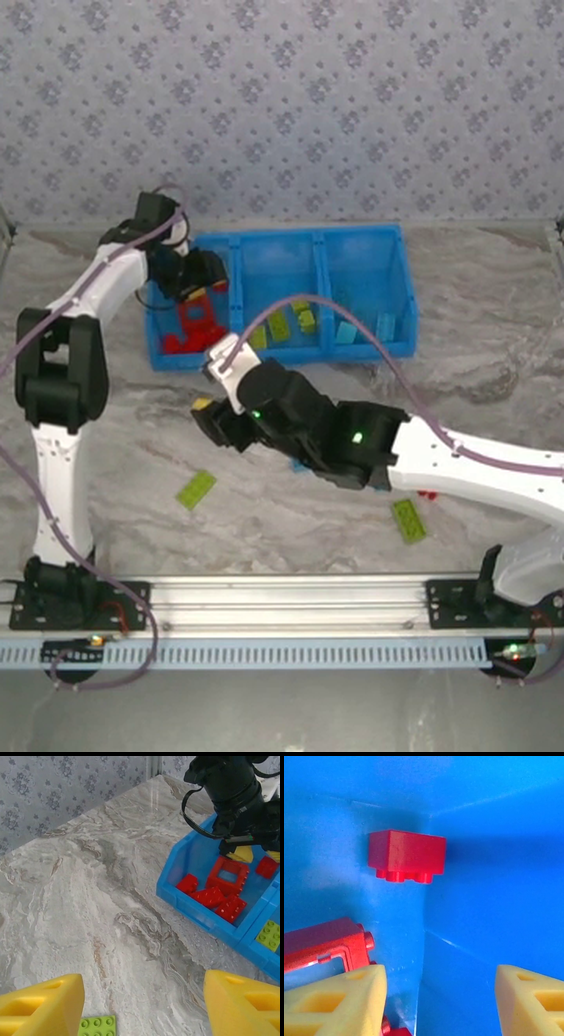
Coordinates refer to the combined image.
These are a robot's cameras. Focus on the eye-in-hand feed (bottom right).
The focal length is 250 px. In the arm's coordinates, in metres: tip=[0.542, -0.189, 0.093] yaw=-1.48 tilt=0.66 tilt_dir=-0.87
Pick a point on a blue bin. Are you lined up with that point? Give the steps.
Blue bin: at (522, 829)
Where the gripper would land, going straight down: (383, 937)
Error right in the image: about 0.031 m
Error up in the image: about 0.056 m
Image right, in the arm's axes = (cos(yaw), sin(yaw)) = (cos(-1.48), sin(-1.48)) = (0.091, -0.996)
Image up, in the arm's axes = (-sin(yaw), cos(yaw)) = (0.996, 0.091)
Move = error right * image right + error up * image up = 0.031 * (0.091, -0.996) + 0.056 * (0.996, 0.091) = (0.059, -0.026) m
Target = tip + move = (0.542, -0.189) + (0.059, -0.026) = (0.601, -0.215) m
Length of the move = sqrt(0.059^2 + (-0.026)^2) = 0.064 m
Lined up (within 0.02 m)? 0.064 >= 0.02, so no
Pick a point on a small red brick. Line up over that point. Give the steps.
Small red brick: at (407, 855)
Where the gripper would land, going straight down: (383, 937)
Error right in the image: about 0.000 m
Error up in the image: about 0.047 m
Image right, in the arm's axes = (cos(yaw), sin(yaw)) = (cos(-1.48), sin(-1.48)) = (0.091, -0.996)
Image up, in the arm's axes = (-sin(yaw), cos(yaw)) = (0.996, 0.091)
Move = error right * image right + error up * image up = 0.000 * (0.091, -0.996) + 0.047 * (0.996, 0.091) = (0.047, 0.004) m
Target = tip + move = (0.542, -0.189) + (0.047, 0.004) = (0.589, -0.185) m
Length of the move = sqrt(0.047^2 + 0.004^2) = 0.047 m
Lined up already (within 0.02 m)? 0.047 >= 0.02, so no
